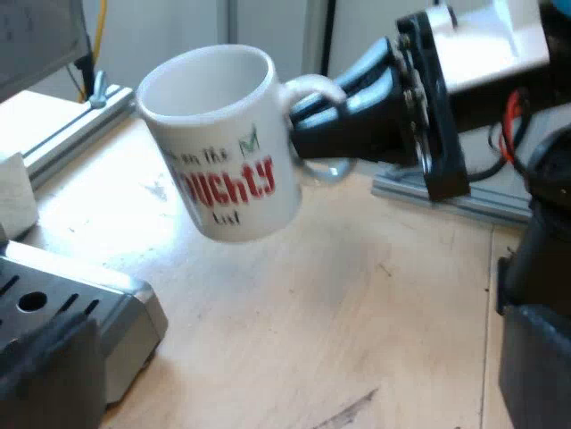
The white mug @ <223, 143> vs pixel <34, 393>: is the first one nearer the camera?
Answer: no
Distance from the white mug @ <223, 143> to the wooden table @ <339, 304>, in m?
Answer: 0.226 meters
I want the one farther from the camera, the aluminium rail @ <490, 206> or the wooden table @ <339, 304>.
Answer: the aluminium rail
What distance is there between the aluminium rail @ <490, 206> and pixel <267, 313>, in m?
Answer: 0.278 meters
